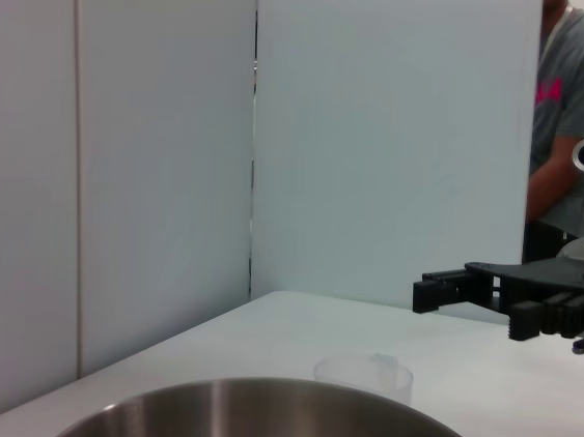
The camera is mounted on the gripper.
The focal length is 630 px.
How far back from the lens is the grey shirt?
Answer:
about 46.5 in
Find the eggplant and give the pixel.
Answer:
eggplant not found
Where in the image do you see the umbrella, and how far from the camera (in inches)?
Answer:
no umbrella visible
